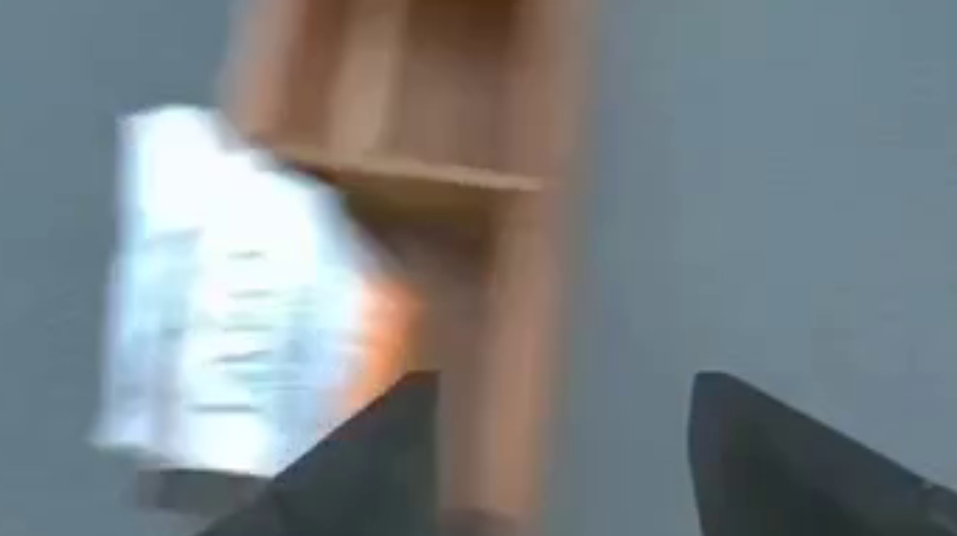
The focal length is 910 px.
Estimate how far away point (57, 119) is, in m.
0.258
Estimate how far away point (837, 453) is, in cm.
8.1
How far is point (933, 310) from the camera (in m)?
0.262
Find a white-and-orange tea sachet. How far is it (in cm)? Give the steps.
Position in the image: (231, 307)
Edge pixels: (239, 475), (268, 156)
Span in the image = √((268 - 239)² + (475 - 156)²) = 320 px
Physical span ≈ 7.0 cm
Depth = focal length × physical span / span in the image = 910 × 7.0 / 320 = 19.9 cm
